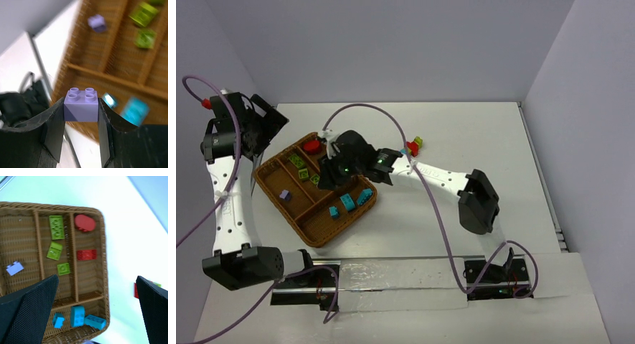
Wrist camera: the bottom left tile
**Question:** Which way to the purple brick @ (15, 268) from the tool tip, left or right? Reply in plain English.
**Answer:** Left, I think.

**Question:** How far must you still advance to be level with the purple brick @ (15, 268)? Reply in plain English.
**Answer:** Looks like 11.2 centimeters.

